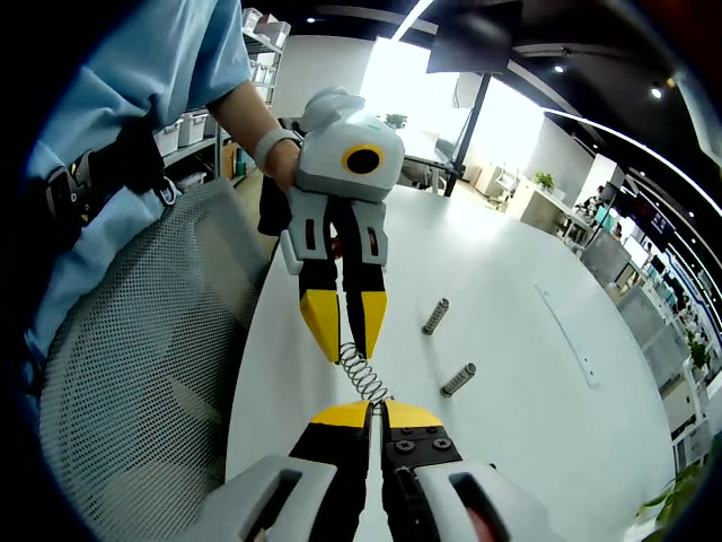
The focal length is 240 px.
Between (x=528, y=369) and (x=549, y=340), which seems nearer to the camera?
(x=528, y=369)

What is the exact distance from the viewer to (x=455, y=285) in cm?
41.2

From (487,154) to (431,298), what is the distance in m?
4.734

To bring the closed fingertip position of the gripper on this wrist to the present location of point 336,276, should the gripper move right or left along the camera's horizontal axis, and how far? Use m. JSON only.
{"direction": "left", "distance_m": 0.028}

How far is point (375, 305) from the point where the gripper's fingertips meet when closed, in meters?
0.068

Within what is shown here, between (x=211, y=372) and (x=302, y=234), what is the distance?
0.196 metres

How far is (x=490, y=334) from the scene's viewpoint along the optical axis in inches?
13.36

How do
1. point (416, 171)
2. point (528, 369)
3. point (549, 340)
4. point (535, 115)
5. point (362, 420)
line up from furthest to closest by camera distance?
point (535, 115), point (416, 171), point (549, 340), point (528, 369), point (362, 420)

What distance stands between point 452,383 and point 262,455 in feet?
0.683

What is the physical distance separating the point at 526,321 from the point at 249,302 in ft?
1.565

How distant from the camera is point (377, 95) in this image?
3.148 m

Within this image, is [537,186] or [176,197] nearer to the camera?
[176,197]

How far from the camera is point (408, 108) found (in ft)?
10.667

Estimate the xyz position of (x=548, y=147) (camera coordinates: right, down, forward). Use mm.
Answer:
(3555, -2853, 3199)

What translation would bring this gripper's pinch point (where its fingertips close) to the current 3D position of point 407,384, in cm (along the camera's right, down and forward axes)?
(3.7, 4.5, 12.9)

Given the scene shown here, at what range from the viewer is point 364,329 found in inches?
6.49

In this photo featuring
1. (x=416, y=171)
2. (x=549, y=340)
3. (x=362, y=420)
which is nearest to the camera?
(x=362, y=420)

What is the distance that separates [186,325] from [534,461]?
0.441 m

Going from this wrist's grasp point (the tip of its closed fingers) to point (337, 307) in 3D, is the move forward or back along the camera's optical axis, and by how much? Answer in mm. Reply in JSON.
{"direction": "forward", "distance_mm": 30}

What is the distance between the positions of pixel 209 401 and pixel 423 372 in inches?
9.81

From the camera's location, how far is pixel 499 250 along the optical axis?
58.2 centimetres

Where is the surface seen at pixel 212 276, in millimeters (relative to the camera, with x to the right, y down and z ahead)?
(-203, -17, 258)

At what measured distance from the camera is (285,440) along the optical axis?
18.0 centimetres

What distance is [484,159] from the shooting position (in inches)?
148.94

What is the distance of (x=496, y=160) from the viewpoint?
3.716 meters

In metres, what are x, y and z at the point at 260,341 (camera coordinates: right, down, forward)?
(-0.127, 0.059, 0.249)

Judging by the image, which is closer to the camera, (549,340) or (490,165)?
(549,340)
